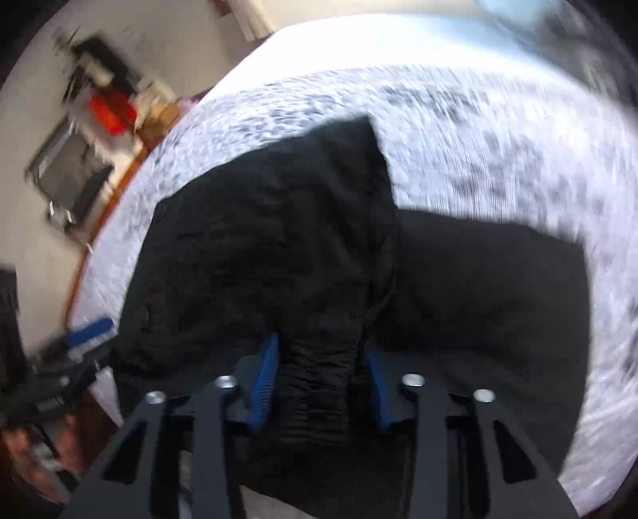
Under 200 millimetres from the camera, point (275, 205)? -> Yes
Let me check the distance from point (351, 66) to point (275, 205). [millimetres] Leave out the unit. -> 532
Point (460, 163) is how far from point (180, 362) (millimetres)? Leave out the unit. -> 299
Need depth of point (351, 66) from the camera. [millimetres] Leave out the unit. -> 417
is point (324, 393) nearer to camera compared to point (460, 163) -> Yes
